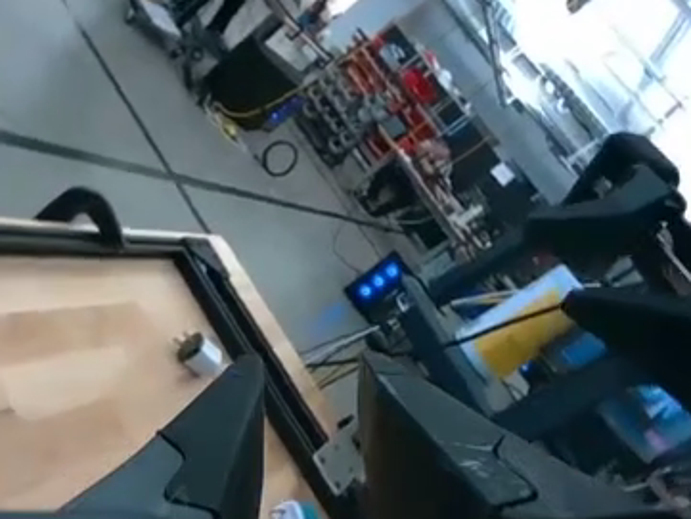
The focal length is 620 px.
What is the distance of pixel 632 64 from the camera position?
17.048 ft

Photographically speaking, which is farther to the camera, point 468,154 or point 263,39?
point 468,154

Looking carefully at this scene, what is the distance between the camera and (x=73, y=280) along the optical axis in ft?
1.788

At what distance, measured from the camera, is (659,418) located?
1.345 metres

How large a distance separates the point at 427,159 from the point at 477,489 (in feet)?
17.450

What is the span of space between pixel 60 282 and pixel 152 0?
463.3cm

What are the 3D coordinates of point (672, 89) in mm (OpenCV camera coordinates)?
(2461, -1297, 5110)

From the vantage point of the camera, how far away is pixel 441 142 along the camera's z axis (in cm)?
528.0

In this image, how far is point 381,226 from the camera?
219.92 inches

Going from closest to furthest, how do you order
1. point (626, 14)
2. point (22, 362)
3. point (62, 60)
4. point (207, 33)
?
1. point (22, 362)
2. point (62, 60)
3. point (207, 33)
4. point (626, 14)

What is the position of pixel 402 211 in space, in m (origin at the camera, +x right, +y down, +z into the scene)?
(0.474, -0.414, 5.529)

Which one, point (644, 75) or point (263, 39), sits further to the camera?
point (644, 75)

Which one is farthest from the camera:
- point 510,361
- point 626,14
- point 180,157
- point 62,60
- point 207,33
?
point 626,14

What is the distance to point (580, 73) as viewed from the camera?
529.9 cm

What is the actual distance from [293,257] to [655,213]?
3.857 metres

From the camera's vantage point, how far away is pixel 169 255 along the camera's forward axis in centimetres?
72.7

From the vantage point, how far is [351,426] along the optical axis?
832mm

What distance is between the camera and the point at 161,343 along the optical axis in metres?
0.606

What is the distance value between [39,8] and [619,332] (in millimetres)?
3655

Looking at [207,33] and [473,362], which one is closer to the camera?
[473,362]

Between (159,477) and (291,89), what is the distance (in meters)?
4.956

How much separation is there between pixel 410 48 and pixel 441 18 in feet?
1.182

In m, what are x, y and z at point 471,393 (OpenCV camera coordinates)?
(0.186, 0.203, 0.966)
